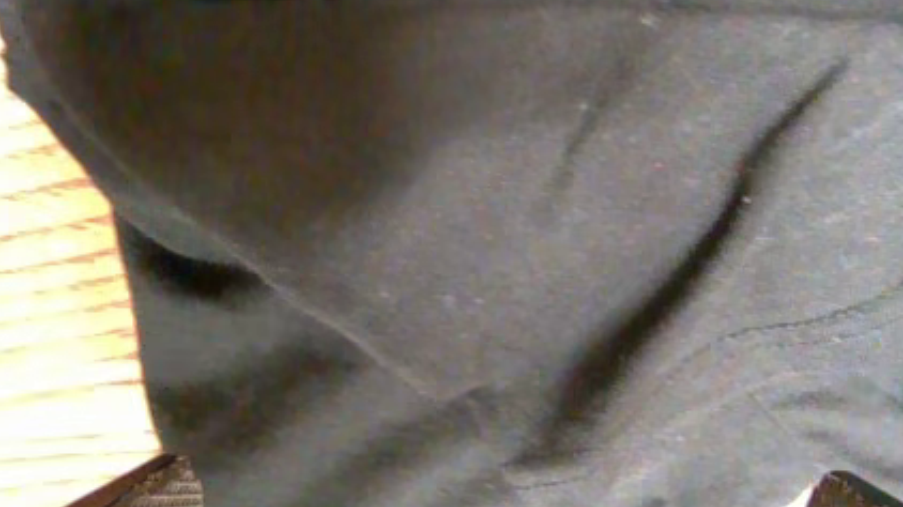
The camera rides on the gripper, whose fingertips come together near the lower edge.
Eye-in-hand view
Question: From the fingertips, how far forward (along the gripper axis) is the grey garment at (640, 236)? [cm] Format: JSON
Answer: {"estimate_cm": 5.6}

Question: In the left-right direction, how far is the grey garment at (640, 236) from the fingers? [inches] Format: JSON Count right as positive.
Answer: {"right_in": 1.1}

